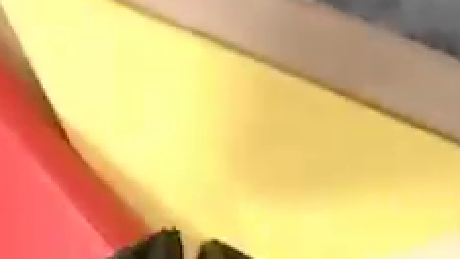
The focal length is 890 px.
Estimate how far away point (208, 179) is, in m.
0.140
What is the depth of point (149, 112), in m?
0.137
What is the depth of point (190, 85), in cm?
13.5
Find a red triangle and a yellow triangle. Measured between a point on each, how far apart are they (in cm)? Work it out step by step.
Red triangle: at (18, 216), depth ≈ 14.0 cm
Yellow triangle: at (224, 148), depth ≈ 13.8 cm
Difference in the image plane ≈ 3.4 cm
Depth difference = 14.0 − 13.8 = 0.2 cm
Total distance = √(difference in the image plane² + depth difference²) = √(3.4² + 0.2²) = 3.4 cm
